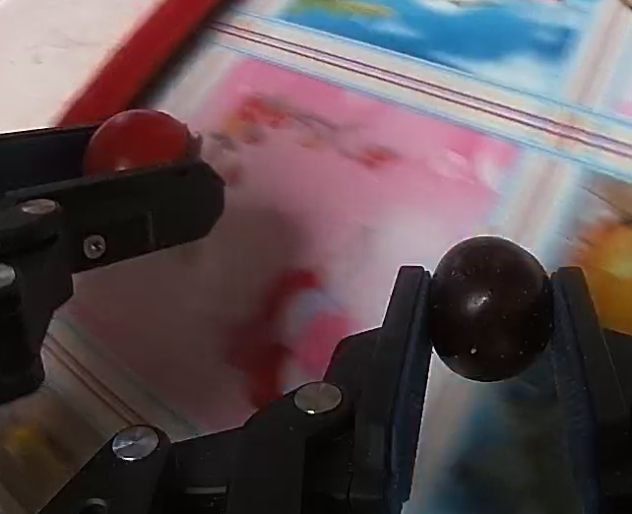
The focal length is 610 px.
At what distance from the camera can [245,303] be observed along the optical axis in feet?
0.612

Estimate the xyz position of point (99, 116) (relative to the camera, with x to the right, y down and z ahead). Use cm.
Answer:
(-8.5, -4.9, 22.0)

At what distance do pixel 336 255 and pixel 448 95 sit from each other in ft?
0.222

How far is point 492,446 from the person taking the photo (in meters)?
0.146

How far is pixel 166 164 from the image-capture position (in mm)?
133

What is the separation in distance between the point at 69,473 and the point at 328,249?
11.5cm

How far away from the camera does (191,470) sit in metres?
0.079

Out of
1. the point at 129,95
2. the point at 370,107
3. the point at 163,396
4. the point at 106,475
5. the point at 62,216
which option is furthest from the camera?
the point at 129,95

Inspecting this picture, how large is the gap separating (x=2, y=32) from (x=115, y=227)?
0.859ft

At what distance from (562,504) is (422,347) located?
7.1 centimetres

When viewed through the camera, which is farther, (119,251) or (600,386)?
(119,251)

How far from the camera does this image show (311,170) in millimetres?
200

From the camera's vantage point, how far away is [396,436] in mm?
78

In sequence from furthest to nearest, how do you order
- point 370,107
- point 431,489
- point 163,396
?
point 370,107 > point 163,396 > point 431,489

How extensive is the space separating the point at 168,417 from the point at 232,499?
0.119 meters

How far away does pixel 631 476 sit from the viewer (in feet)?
0.209

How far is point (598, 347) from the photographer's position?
8.4cm

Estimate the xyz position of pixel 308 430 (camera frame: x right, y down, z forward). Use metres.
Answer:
(-0.002, 0.023, 0.078)

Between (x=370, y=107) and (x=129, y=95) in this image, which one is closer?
(x=370, y=107)

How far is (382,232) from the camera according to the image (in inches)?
7.18

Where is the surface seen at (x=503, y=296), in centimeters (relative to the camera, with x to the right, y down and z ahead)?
(3.3, 0.8, 10.3)

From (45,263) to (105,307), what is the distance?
11.1 cm
